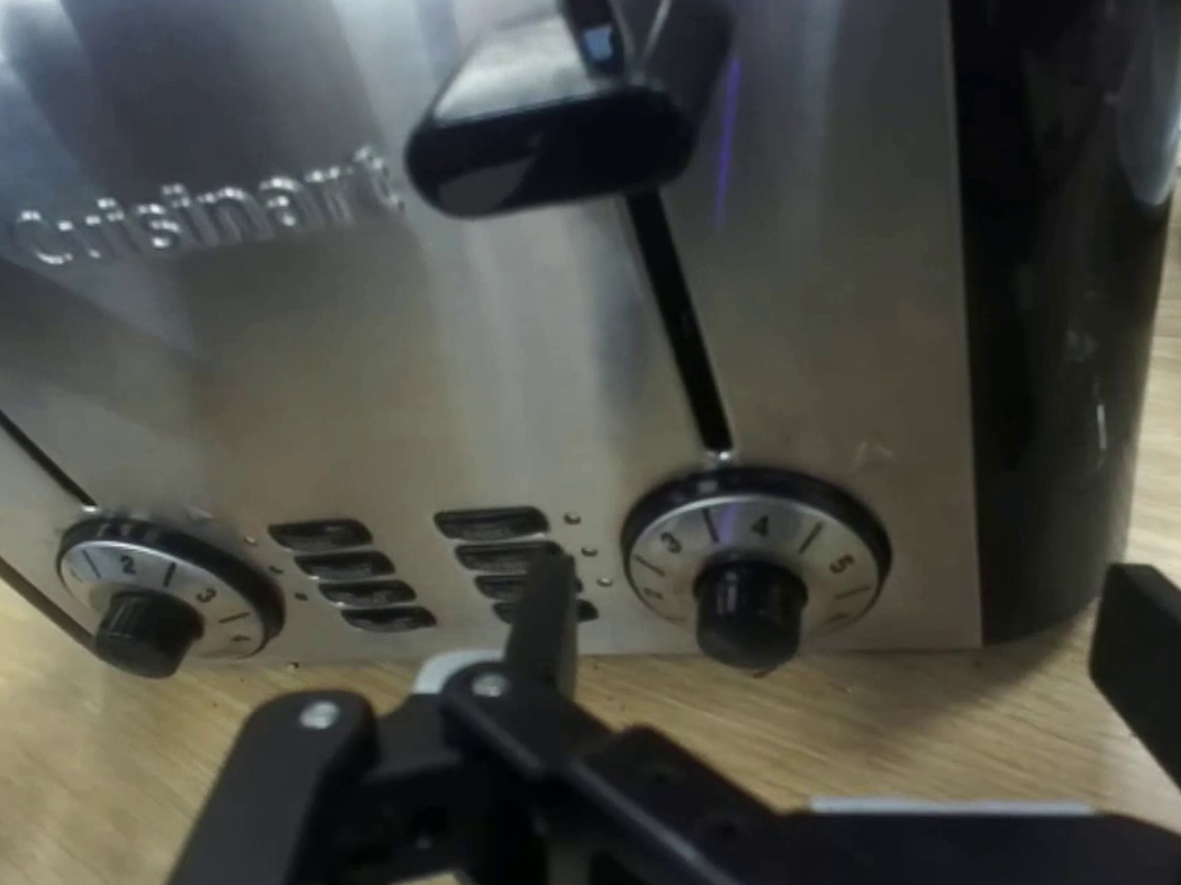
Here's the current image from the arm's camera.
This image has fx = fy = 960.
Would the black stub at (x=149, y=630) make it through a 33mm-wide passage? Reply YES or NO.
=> YES
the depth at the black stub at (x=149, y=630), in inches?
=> 8.0in
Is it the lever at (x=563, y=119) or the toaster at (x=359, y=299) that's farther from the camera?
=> The toaster
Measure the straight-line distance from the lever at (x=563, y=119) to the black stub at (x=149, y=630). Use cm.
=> 16.0cm
